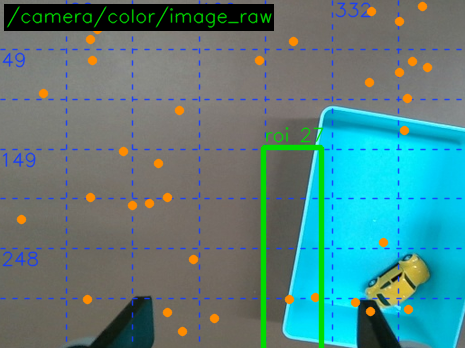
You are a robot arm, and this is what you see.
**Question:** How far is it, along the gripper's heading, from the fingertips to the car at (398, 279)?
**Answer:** around 35.4 cm

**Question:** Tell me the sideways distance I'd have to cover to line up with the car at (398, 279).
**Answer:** 19.4 cm right

